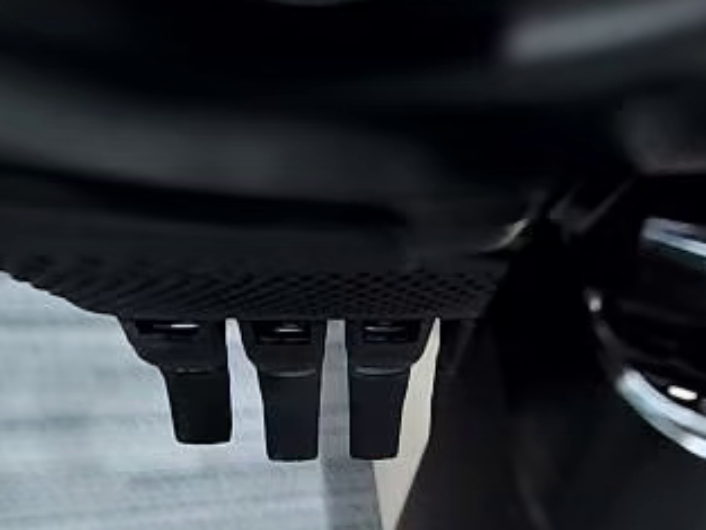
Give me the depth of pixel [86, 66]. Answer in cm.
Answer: Somewhere near 6.0 centimeters.
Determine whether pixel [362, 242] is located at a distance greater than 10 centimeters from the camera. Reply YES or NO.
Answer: NO.
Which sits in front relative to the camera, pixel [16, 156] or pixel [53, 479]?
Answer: Pixel [16, 156], by the look of it.
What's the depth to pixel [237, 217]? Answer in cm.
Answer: I'd say 6.8 centimeters.
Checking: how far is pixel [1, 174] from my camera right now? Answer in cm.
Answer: About 6.6 centimeters.
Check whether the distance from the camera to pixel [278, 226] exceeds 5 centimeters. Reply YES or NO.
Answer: YES.
